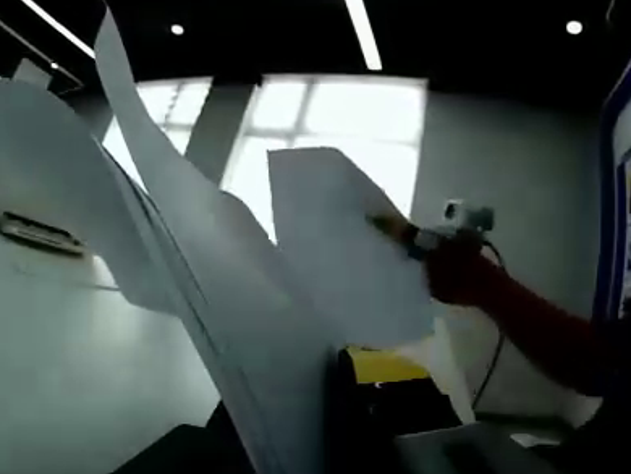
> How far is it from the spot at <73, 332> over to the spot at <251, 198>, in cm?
about 279.1 centimeters
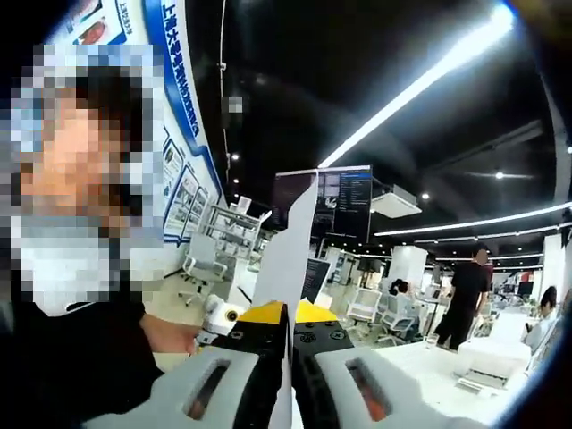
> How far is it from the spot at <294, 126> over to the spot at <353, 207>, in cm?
about 227.8 centimeters
